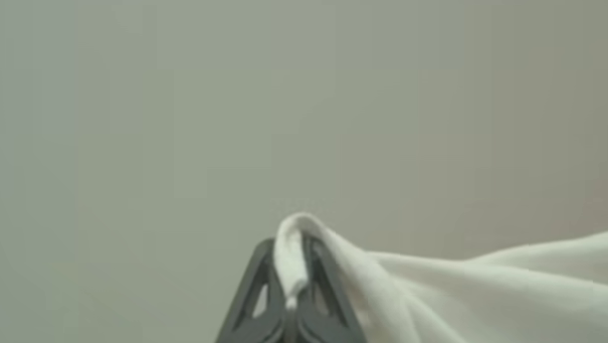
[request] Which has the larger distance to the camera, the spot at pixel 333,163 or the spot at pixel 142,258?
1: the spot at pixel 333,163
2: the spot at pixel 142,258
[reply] 1
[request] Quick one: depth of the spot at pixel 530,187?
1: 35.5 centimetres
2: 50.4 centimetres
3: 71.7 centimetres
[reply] 1
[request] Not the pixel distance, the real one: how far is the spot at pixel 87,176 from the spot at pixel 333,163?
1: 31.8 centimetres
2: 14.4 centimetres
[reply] 2
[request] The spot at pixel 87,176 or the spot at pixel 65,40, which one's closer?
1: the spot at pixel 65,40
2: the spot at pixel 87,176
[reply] 2
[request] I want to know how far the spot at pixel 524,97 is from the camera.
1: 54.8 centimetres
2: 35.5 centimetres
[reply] 2
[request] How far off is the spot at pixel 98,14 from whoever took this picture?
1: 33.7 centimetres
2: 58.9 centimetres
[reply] 1
